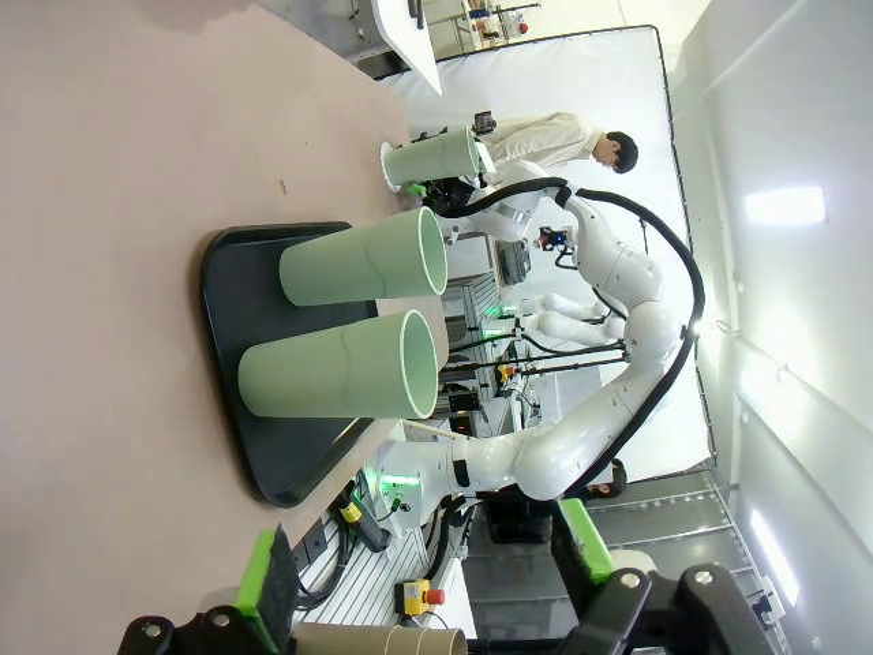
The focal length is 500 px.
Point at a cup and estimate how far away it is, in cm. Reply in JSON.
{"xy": [392, 258], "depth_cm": 42.3}
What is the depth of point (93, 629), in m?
0.213
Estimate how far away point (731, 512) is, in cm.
366.9
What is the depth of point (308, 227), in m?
0.531
